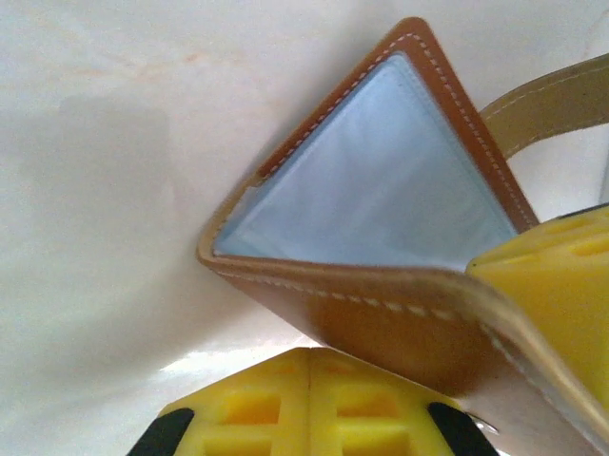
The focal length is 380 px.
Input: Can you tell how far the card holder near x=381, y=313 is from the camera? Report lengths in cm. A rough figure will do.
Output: 5 centimetres.
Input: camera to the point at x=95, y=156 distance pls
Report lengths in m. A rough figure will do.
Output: 0.08 metres.
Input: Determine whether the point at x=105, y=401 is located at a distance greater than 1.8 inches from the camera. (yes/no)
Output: Yes.
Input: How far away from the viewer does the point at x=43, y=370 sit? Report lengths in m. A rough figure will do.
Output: 0.09 metres.
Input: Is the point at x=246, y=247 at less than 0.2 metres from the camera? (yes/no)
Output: Yes.
